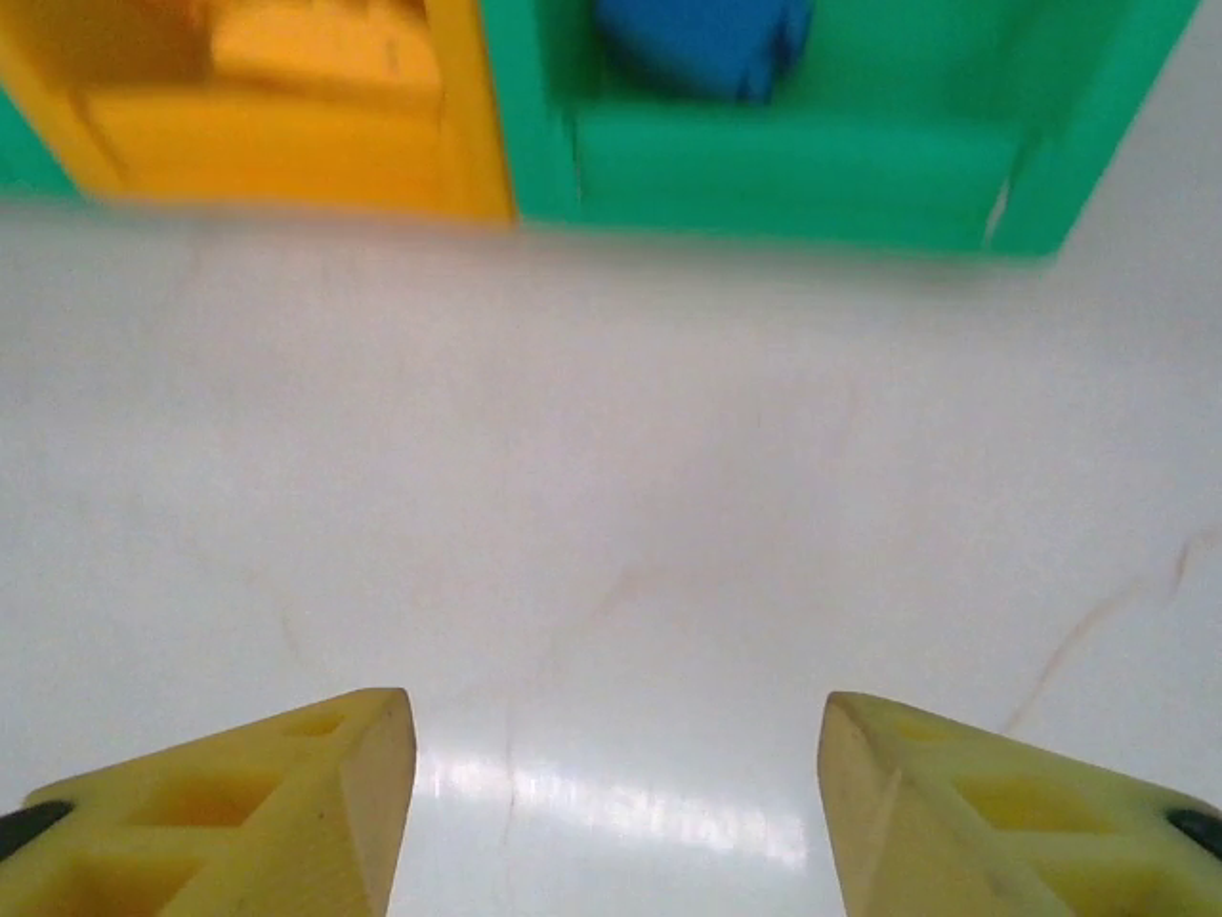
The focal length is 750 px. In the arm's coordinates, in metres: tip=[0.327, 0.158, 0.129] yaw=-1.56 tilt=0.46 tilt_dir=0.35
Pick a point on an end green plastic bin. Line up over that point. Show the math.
End green plastic bin: at (1007, 148)
Going straight down, the gripper lands at: (683, 567)
Gap right in the image ≈ 0.066 m
Gap up in the image ≈ 0.094 m
Image right, in the arm's axes = (cos(yaw), sin(yaw)) = (cos(-1.56), sin(-1.56)) = (0.011, -1.000)
Image up, in the arm's axes = (-sin(yaw), cos(yaw)) = (1.000, 0.011)
Move = gap right × image right + gap up × image up = 0.066 × (0.011, -1.000) + 0.094 × (1.000, 0.011) = (0.095, -0.065) m
Goal = tip + move = (0.327, 0.158) + (0.095, -0.065) = (0.422, 0.093) m
Length of the move = √(0.095² + (-0.065)²) = 0.115 m
Lined up before moving (within 0.02 m)? 0.115 ≥ 0.02, so no
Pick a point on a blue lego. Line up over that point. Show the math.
Blue lego: at (715, 48)
Going straight down, the gripper lands at: (683, 567)
Gap right in the image ≈ 0.008 m
Gap up in the image ≈ 0.122 m
Image right, in the arm's axes = (cos(yaw), sin(yaw)) = (cos(-1.56), sin(-1.56)) = (0.011, -1.000)
Image up, in the arm's axes = (-sin(yaw), cos(yaw)) = (1.000, 0.011)
Move = gap right × image right + gap up × image up = 0.008 × (0.011, -1.000) + 0.122 × (1.000, 0.011) = (0.122, -0.007) m
Goal = tip + move = (0.327, 0.158) + (0.122, -0.007) = (0.449, 0.151) m
Length of the move = √(0.122² + (-0.007)²) = 0.122 m
Lined up before moving (within 0.02 m)? 0.122 ≥ 0.02, so no
